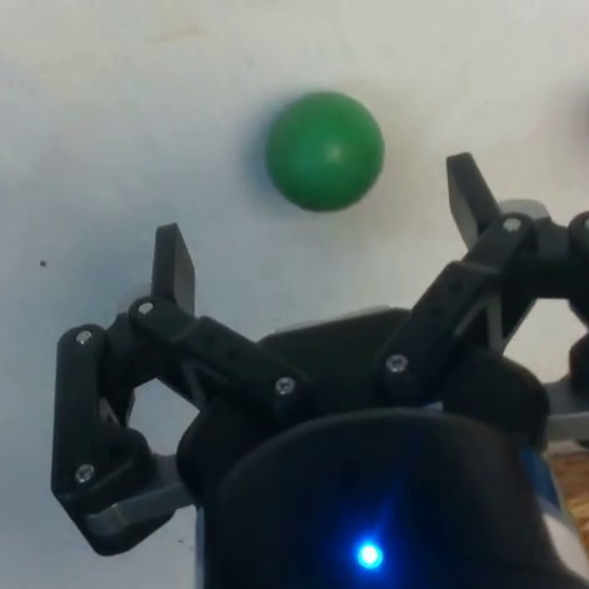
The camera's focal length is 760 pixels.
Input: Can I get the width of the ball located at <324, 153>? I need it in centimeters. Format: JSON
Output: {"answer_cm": 4.2}
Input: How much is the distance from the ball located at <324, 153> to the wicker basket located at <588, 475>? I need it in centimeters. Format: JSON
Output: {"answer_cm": 22.0}
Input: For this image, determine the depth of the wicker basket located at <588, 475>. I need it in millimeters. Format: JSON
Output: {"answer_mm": 369}
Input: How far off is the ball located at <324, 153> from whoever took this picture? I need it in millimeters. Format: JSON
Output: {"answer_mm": 266}
